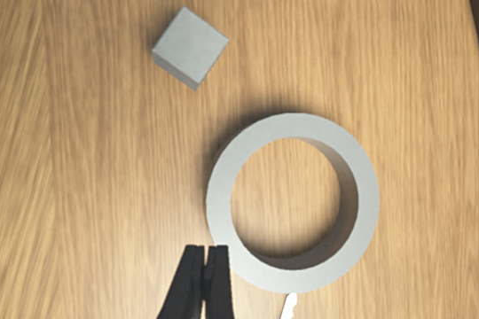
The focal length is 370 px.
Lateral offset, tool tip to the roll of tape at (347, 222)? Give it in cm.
8 cm to the right

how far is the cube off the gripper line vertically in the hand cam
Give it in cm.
6 cm up

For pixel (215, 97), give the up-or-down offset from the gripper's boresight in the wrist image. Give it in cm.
3 cm up

